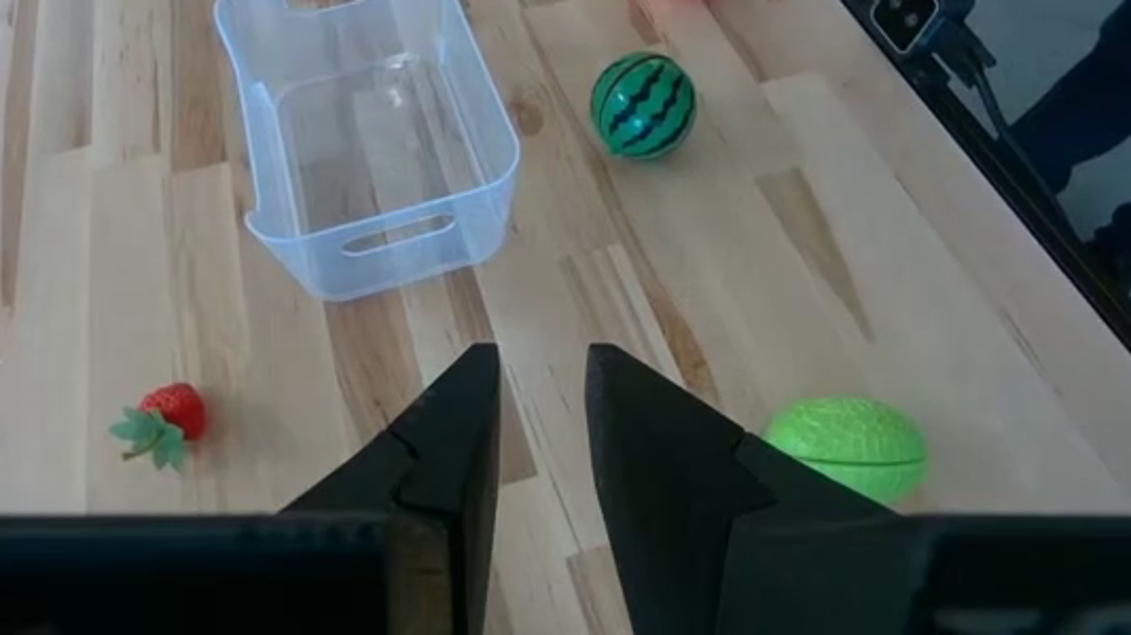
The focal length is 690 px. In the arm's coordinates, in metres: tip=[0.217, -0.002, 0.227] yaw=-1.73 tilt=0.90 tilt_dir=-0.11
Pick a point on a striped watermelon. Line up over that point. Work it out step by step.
Striped watermelon: at (644, 92)
Where the gripper would land: (548, 578)
Offset right in the picture ≈ 0.064 m
Offset up in the picture ≈ 0.248 m
Picture right, in the arm's axes = (cos(yaw), sin(yaw)) = (cos(-1.73), sin(-1.73)) = (-0.159, -0.987)
Picture up, in the arm's axes = (-sin(yaw), cos(yaw)) = (0.987, -0.159)
Move = offset right · picture right + offset up · picture up = 0.064 · (-0.159, -0.987) + 0.248 · (0.987, -0.159) = (0.235, -0.103) m
Goal = tip + move = (0.217, -0.002) + (0.235, -0.103) = (0.452, -0.105) m
Distance to move = √(0.235² + (-0.103)²) = 0.257 m
Lined up before the move (within 0.02 m)? 0.257 ≥ 0.02, so no
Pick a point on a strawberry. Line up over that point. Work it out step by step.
Strawberry: at (164, 424)
Where the gripper would land: (548, 578)
Offset right in the picture ≈ -0.184 m
Offset up in the picture ≈ 0.065 m
Picture right, in the arm's axes = (cos(yaw), sin(yaw)) = (cos(-1.73), sin(-1.73)) = (-0.159, -0.987)
Picture up, in the arm's axes = (-sin(yaw), cos(yaw)) = (0.987, -0.159)
Move = offset right · picture right + offset up · picture up = -0.184 · (-0.159, -0.987) + 0.065 · (0.987, -0.159) = (0.093, 0.171) m
Goal = tip + move = (0.217, -0.002) + (0.093, 0.171) = (0.310, 0.169) m
Distance to move = √(0.093² + 0.171²) = 0.195 m
Lined up before the move (within 0.02 m)? 0.195 ≥ 0.02, so no
